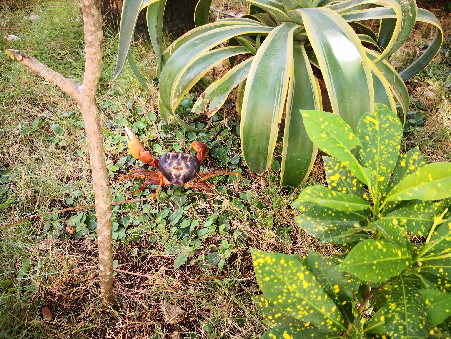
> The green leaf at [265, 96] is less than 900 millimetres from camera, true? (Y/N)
Y
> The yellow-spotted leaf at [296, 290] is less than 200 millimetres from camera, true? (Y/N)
N
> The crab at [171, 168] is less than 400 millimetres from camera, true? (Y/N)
N
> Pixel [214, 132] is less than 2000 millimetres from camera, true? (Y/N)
Y
